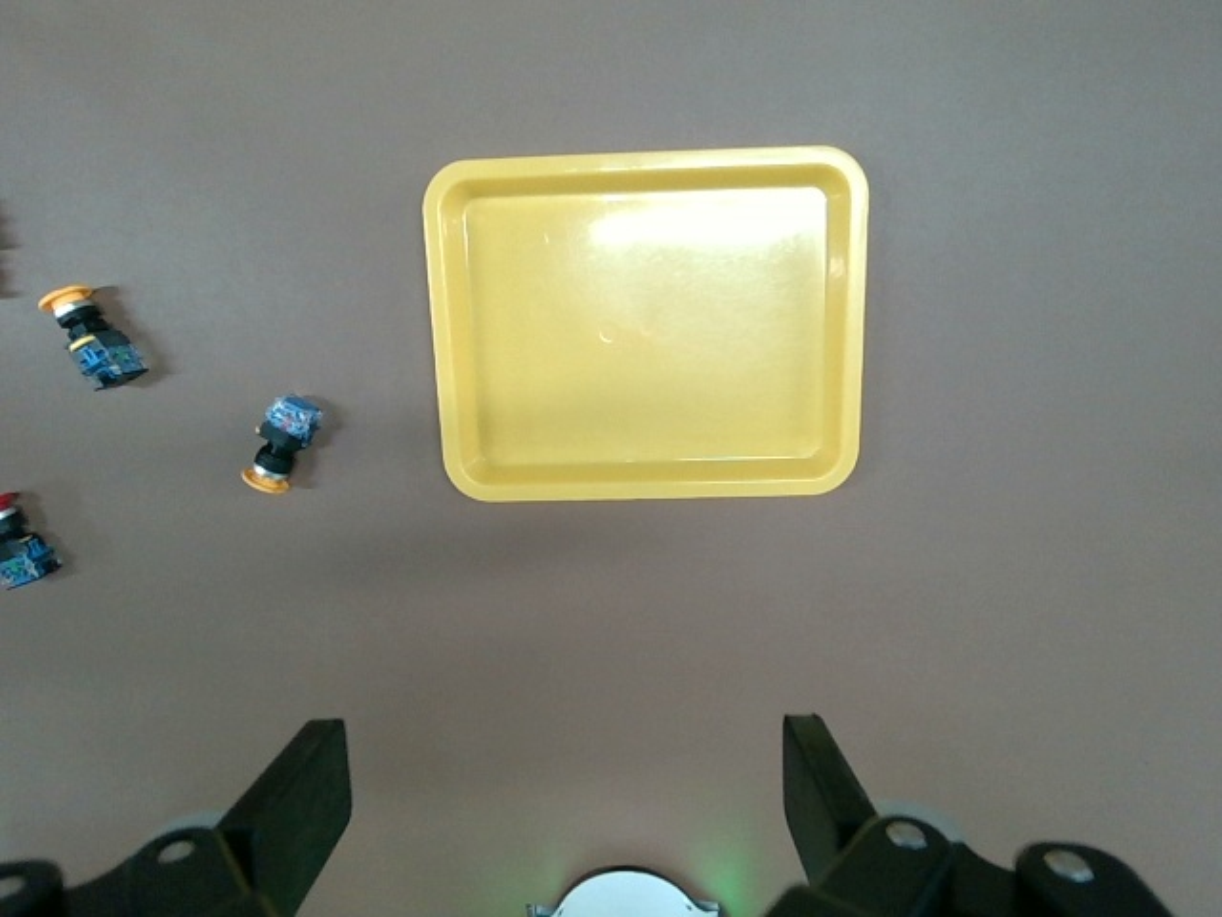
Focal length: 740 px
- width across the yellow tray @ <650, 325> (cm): 33.3
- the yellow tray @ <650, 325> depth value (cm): 59.3
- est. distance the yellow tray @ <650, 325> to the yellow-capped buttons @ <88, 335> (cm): 44.8
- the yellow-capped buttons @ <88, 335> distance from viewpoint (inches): 22.9
